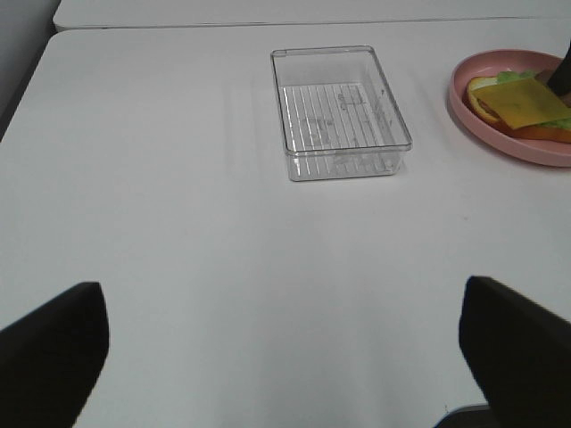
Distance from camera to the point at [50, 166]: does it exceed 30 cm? yes
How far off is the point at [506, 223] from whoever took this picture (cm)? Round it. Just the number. 45
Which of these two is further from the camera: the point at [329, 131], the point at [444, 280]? point at [329, 131]
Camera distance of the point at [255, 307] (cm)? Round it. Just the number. 39
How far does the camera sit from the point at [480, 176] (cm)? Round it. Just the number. 49
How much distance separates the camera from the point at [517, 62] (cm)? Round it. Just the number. 61
